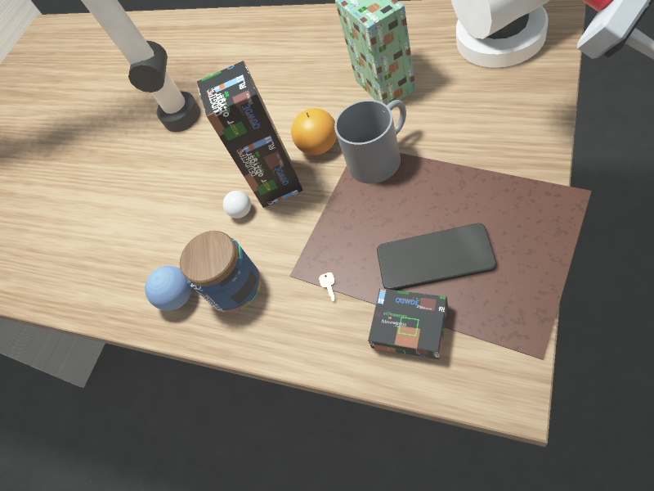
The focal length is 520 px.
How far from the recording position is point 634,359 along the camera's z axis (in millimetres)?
1271

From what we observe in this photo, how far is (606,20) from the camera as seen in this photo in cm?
50.7

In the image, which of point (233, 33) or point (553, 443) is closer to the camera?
point (233, 33)

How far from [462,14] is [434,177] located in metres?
0.279

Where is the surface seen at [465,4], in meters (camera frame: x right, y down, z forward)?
(0.213, -0.370, 0.805)

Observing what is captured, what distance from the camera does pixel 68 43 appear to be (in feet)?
3.957

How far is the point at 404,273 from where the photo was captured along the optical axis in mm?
694

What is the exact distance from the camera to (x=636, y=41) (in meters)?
0.529

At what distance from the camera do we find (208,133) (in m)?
0.938

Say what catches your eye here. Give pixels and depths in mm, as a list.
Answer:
- mug [367,127]: 800 mm
- jar [220,271]: 663 mm
- box [248,133]: 694 mm

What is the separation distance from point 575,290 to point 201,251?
3.569 ft

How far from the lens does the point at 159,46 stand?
873 mm

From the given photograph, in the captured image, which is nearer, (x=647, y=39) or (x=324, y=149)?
(x=647, y=39)

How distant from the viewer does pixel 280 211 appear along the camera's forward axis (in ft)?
2.659

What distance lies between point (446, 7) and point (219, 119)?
53.2 cm

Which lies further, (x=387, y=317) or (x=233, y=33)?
(x=233, y=33)

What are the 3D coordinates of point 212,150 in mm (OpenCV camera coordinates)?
(-201, -165, 914)

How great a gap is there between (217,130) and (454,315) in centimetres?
38.3
